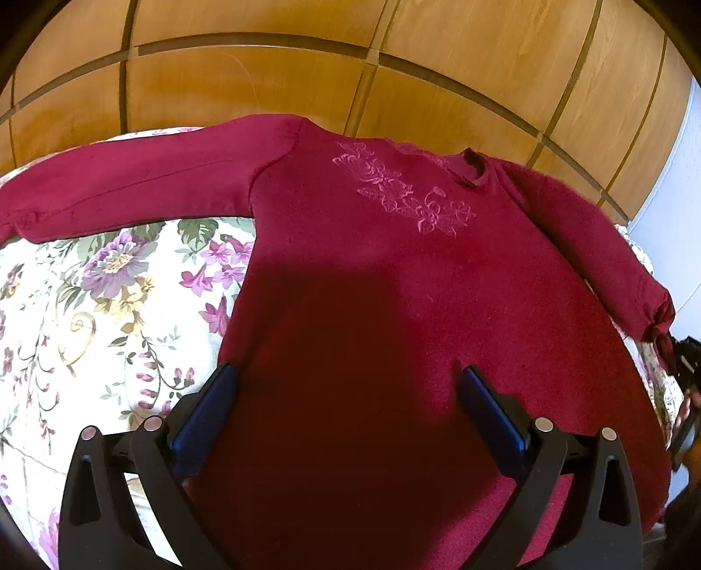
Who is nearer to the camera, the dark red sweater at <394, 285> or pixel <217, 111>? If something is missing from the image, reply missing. dark red sweater at <394, 285>
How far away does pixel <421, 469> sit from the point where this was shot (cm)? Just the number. 9.6
